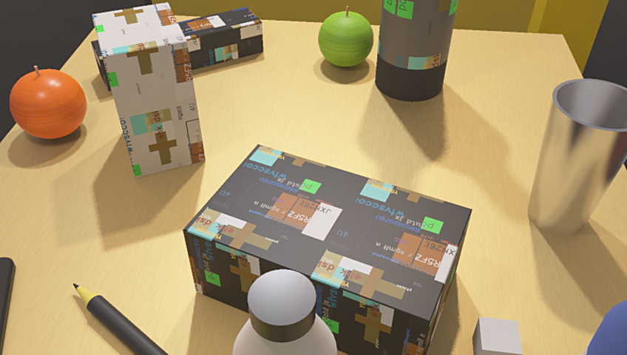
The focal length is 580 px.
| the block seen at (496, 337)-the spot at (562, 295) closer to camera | block seen at (496, 337) |
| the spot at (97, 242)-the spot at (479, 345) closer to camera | spot at (479, 345) |
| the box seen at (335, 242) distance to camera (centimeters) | 37.7 |
